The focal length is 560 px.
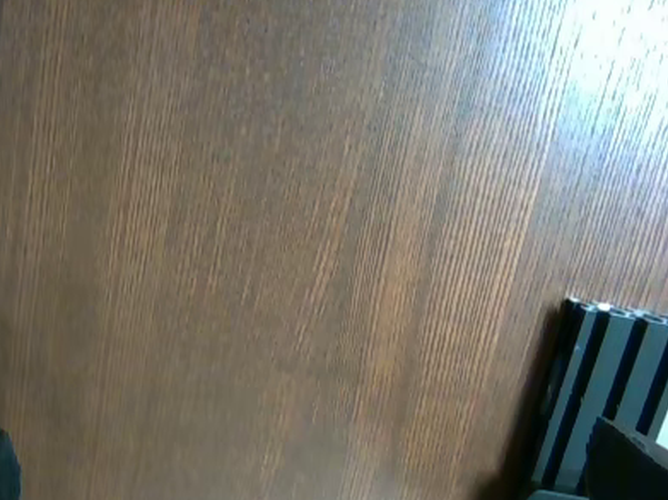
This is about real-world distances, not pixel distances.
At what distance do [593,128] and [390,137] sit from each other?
0.342 feet

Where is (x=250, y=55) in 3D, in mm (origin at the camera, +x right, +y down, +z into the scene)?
(-43, -100, 281)

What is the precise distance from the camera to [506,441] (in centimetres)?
33.3

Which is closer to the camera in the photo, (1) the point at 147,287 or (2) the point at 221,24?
(2) the point at 221,24

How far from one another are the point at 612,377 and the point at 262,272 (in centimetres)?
19.6

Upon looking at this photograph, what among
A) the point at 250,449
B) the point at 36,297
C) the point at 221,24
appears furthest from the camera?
the point at 250,449

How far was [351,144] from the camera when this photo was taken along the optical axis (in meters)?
0.293

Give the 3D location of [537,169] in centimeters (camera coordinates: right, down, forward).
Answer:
(10.5, -4.2, 30.1)

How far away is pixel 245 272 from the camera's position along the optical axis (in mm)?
304

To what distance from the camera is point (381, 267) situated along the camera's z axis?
0.308 meters

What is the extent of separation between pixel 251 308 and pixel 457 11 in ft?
0.615

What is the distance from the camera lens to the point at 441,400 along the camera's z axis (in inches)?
12.83

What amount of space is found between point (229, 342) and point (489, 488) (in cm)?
17.9

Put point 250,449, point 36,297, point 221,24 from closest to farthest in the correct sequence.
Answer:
point 221,24
point 36,297
point 250,449

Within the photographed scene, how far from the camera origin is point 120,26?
0.901 ft

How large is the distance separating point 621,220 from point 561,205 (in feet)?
0.109

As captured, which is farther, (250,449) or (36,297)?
(250,449)

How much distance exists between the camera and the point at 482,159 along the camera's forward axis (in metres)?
0.299

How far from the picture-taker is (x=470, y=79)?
29.0cm

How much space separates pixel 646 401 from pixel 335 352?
0.558 ft

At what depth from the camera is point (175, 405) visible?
319 millimetres

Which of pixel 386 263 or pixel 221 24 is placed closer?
pixel 221 24

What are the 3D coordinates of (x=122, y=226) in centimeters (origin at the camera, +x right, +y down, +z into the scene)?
(-11.7, -1.3, 29.5)
